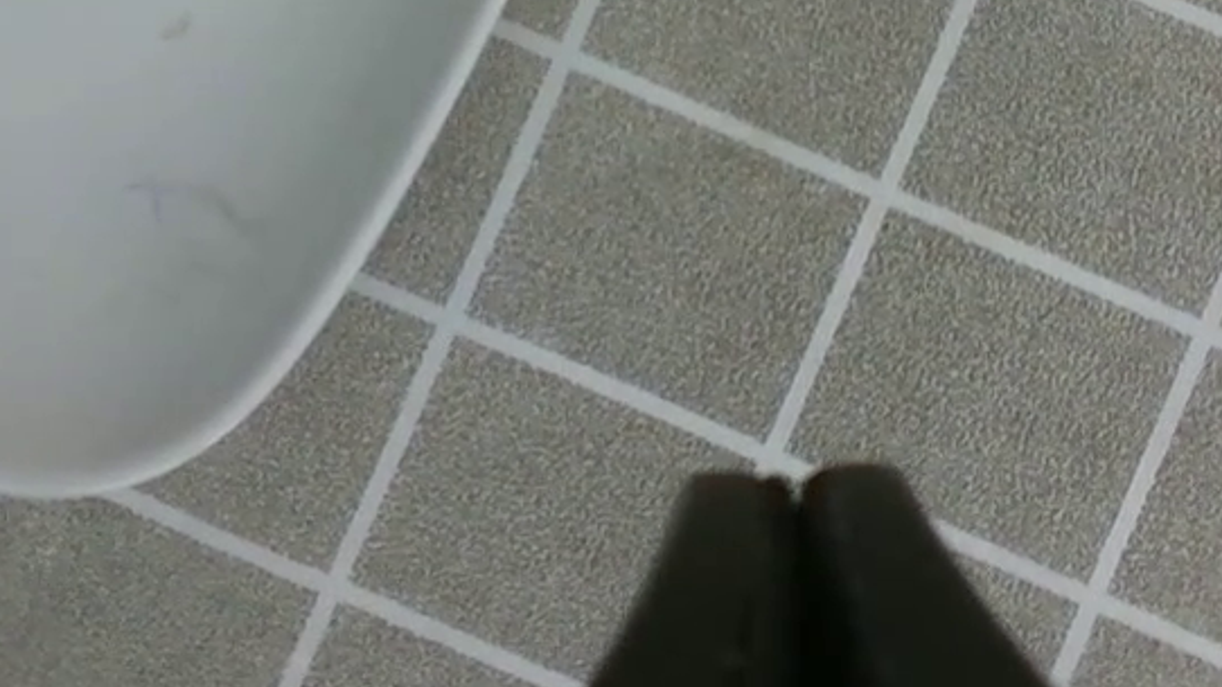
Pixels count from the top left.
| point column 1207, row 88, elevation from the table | 0.0 cm |
